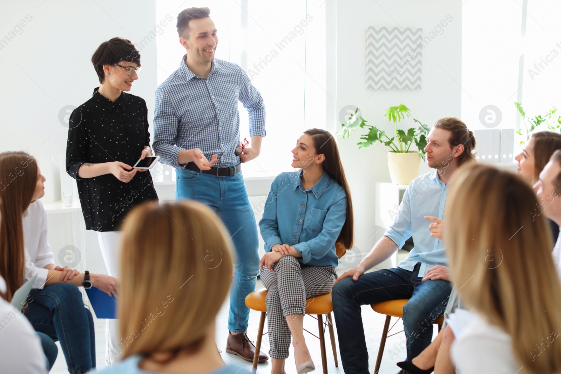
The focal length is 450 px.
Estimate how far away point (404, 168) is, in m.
4.07
